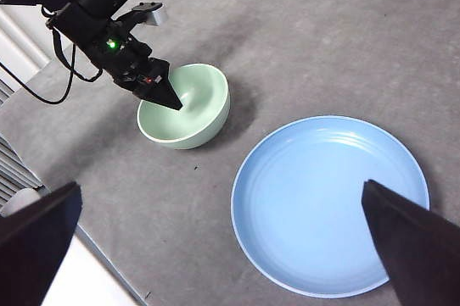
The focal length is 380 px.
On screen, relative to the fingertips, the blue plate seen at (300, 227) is lower.
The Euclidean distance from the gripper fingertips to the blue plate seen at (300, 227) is 310 mm.
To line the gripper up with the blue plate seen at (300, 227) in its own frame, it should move 83 mm to the right and 198 mm down.
